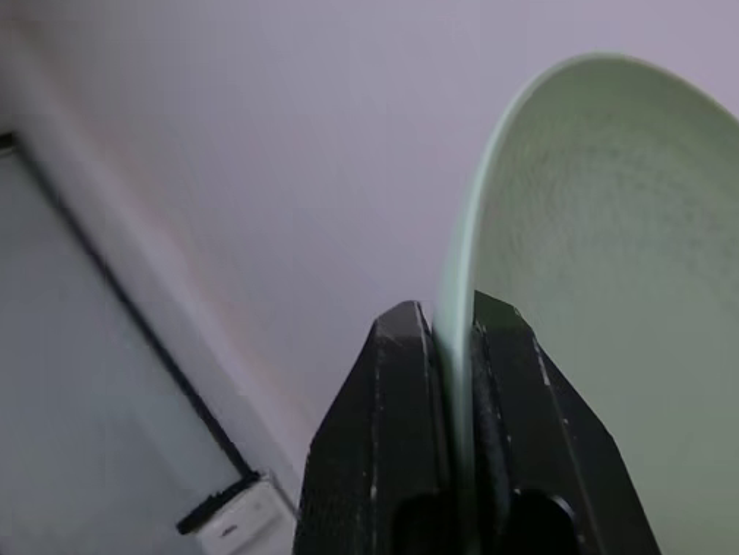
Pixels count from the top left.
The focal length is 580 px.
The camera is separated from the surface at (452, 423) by 2.8 inches.
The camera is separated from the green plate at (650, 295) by 6.3 inches.
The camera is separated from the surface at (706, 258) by 6.9 inches.
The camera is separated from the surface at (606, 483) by 2.4 inches.
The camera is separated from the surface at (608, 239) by 6.0 inches.
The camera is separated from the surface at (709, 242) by 6.9 inches.
